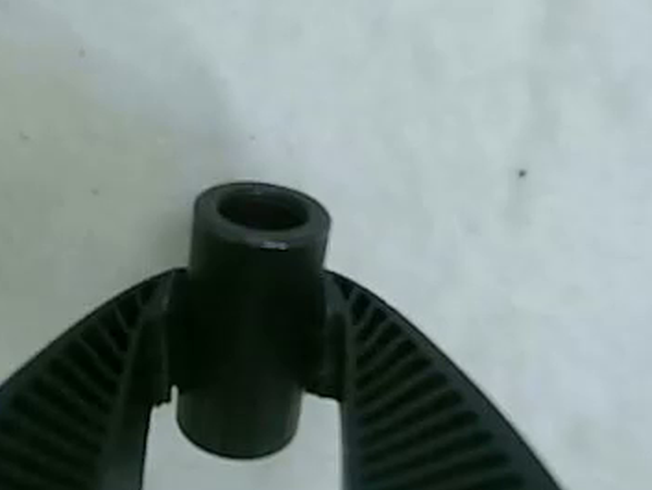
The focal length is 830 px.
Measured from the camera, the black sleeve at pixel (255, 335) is 0.116 m away.
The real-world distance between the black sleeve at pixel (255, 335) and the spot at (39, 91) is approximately 0.050 m.
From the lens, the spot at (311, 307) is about 0.118 m away.
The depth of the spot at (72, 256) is 0.135 m.
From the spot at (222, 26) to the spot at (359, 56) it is 0.021 m.
